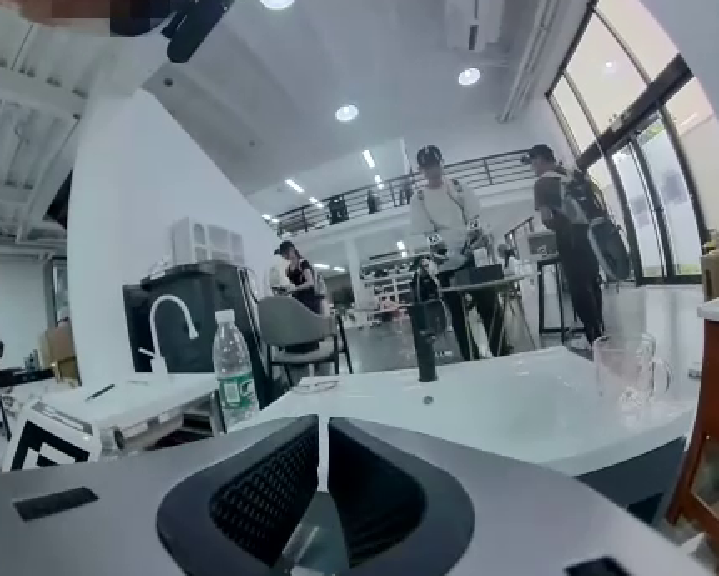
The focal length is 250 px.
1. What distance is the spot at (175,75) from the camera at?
3.20 m
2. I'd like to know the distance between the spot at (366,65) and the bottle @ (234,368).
5.92 m
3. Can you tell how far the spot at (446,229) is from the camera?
1.62 m
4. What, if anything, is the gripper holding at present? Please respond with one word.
Nothing
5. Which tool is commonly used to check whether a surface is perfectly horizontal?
A spirit level
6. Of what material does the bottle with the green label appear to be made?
Clear plastic
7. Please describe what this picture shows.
A wide-angle view over a gripper shows a bright indoor space with a white basin, a bottle with a green label, a clear glass mug, and several people wearing caps in the background.
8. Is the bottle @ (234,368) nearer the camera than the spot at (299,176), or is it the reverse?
the bottle @ (234,368)
